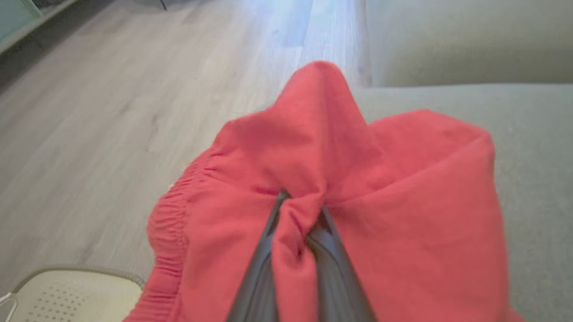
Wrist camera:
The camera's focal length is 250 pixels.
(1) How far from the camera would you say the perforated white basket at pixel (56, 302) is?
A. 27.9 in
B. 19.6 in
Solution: B
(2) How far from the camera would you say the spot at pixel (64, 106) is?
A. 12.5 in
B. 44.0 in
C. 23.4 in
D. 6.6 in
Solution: B
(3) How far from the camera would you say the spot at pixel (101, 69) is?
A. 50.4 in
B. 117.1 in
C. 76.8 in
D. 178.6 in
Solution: A
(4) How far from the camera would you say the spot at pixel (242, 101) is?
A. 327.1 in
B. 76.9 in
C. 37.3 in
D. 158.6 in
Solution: C
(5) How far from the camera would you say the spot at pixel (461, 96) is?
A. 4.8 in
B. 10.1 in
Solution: B
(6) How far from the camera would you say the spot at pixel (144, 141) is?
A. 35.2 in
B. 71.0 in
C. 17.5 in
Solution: A
